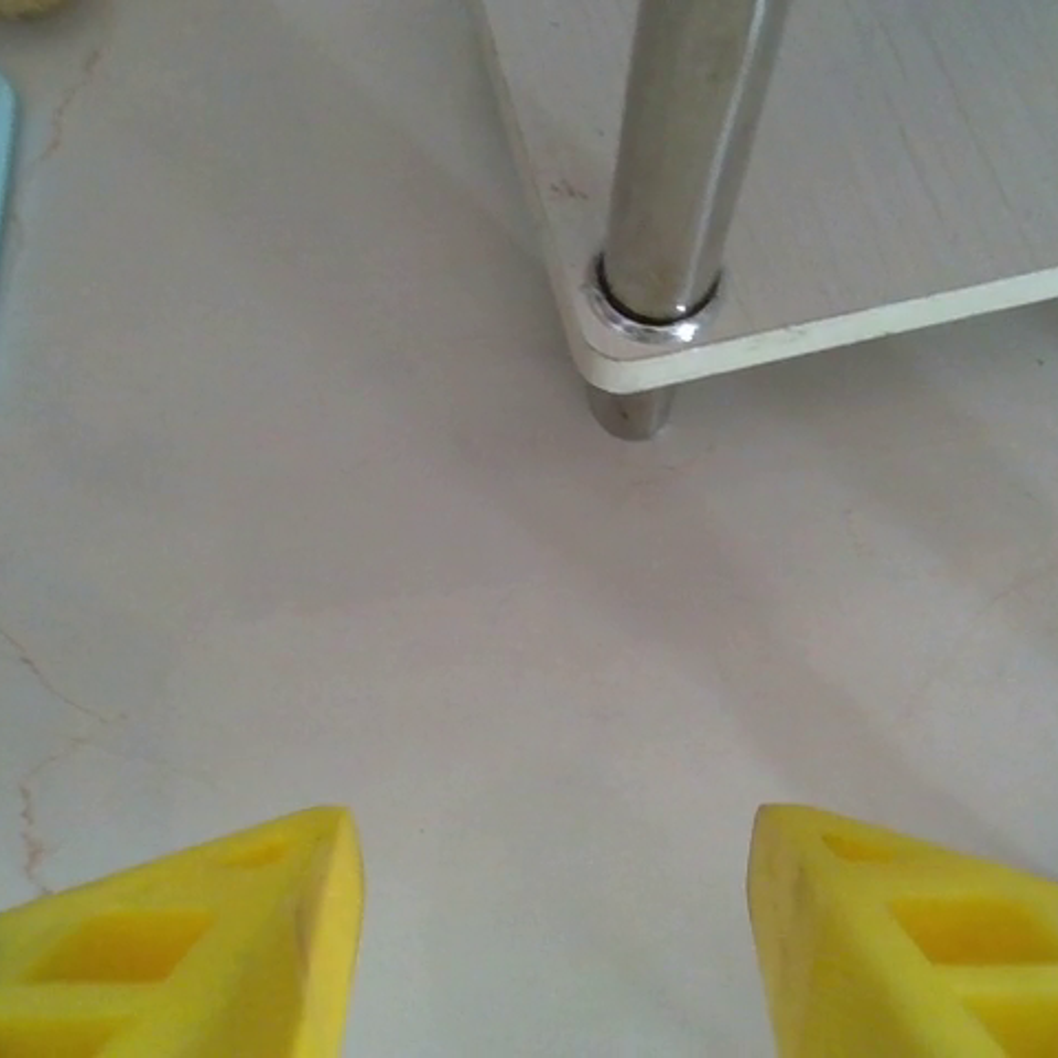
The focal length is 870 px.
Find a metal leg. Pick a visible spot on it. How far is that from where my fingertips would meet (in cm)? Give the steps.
Where the fingertips would meet: pixel (555, 850), depth ≈ 9.4 cm
Metal leg: pixel (684, 155), depth ≈ 15.3 cm
Ahead = object depth - fingertip depth = 15.3 - 9.4 = 5.9 cm
Right of the fingertips ≈ 2.4 cm
Down from the fingertips ≈ -10.1 cm
Distance = sqrt(ahead^2 + right^2 + down^2) = sqrt(5.9^2 + 2.4^2 + (-10.1)^2) = 11.9 cm
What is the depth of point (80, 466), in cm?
25.0
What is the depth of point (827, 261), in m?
0.196
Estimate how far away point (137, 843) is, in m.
0.219
